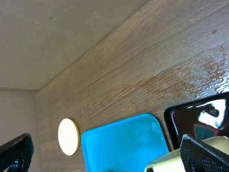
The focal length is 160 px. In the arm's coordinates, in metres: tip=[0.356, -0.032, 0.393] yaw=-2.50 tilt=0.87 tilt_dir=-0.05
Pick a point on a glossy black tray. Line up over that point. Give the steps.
Glossy black tray: at (195, 119)
Spot straight below the gripper: (213, 109)
Error right in the image: about -0.042 m
Error up in the image: about -0.029 m
Image right, in the arm's axes = (cos(yaw), sin(yaw)) = (cos(-2.50), sin(-2.50)) = (-0.801, -0.598)
Image up, in the arm's axes = (-sin(yaw), cos(yaw)) = (0.598, -0.801)
Move = error right * image right + error up * image up = -0.042 * (-0.801, -0.598) + (-0.029) * (0.598, -0.801) = (0.016, 0.048) m
New position = tip + move = (0.356, -0.032) + (0.016, 0.048) = (0.372, 0.016) m
Length of the move = sqrt(0.016^2 + 0.048^2) = 0.051 m
Lined up before moving (within 0.02 m)? 0.051 >= 0.02, so no
